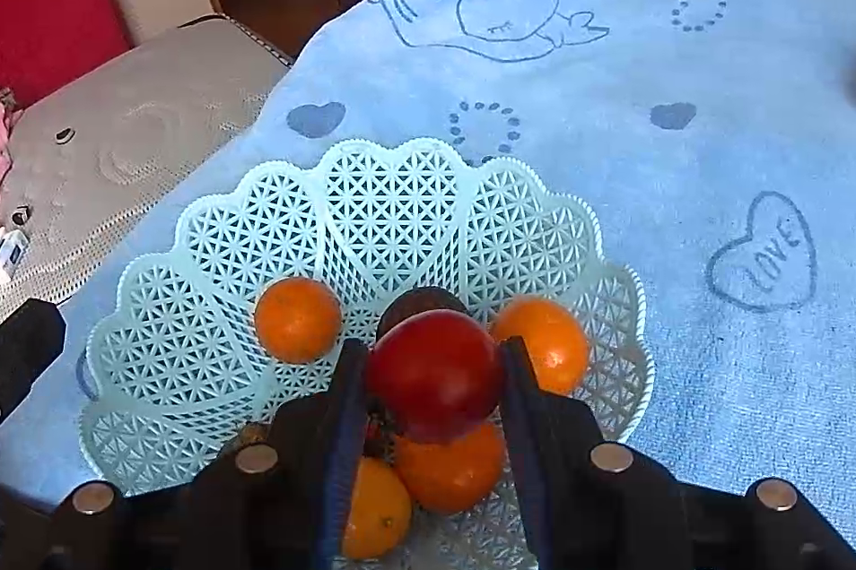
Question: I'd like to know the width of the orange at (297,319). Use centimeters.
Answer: 4.0 centimeters wide.

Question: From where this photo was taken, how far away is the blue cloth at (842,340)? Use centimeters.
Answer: Looks like 19.1 centimeters.

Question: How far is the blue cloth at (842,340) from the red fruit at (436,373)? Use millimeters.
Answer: 202 millimeters

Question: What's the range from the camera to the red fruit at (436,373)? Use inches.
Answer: About 4.1 inches from the camera.

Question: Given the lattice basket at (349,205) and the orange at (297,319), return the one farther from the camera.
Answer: the lattice basket

